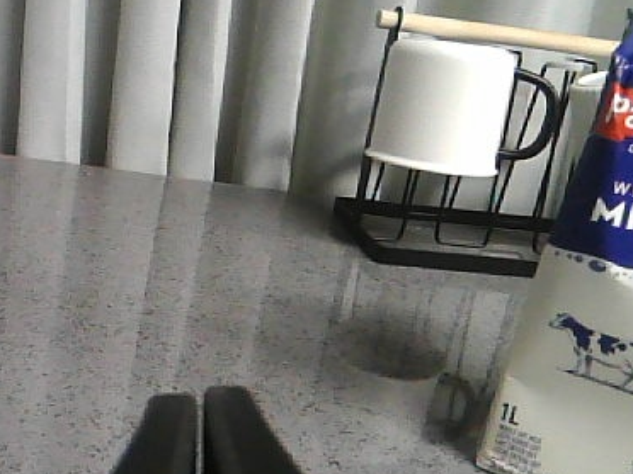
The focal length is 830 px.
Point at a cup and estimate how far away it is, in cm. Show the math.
Pixel: (443, 109)
Edge pixels: (453, 176), (477, 46)
Span in pixels = √((477 − 453)² + (176 − 46)²) = 132 px
Physical span ≈ 9.0 cm
Depth = focal length × physical span / span in pixels = 830 × 9.0 / 132 = 56.6 cm
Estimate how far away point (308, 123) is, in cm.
80.6
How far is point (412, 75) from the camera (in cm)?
59.0
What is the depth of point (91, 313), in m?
0.467
